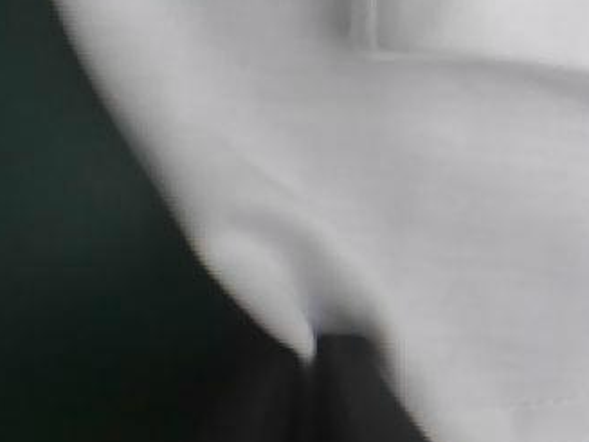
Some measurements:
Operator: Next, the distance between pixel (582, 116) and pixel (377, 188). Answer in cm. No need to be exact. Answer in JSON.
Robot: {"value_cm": 3}
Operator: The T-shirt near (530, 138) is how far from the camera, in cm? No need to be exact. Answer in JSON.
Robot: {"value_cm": 11}
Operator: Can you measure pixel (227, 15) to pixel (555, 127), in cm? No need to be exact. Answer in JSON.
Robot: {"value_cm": 4}
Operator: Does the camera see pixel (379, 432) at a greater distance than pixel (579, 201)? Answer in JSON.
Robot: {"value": false}
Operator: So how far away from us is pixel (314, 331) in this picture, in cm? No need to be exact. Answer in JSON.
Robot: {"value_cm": 12}
